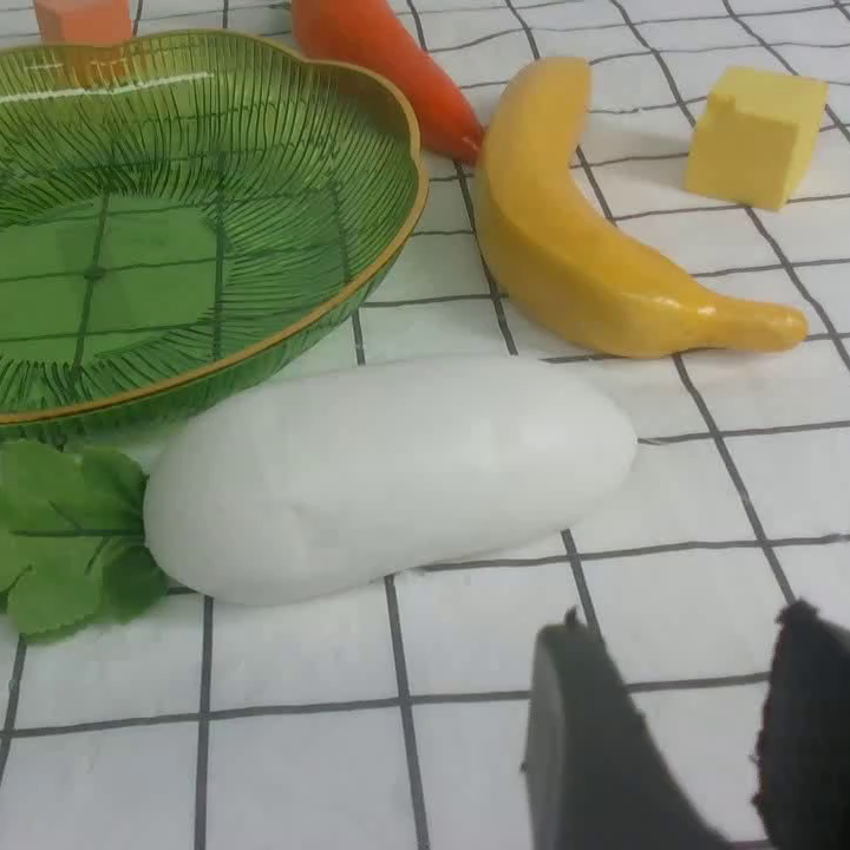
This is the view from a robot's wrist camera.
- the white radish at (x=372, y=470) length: 12.4 centimetres.
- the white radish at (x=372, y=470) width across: 5.1 centimetres.
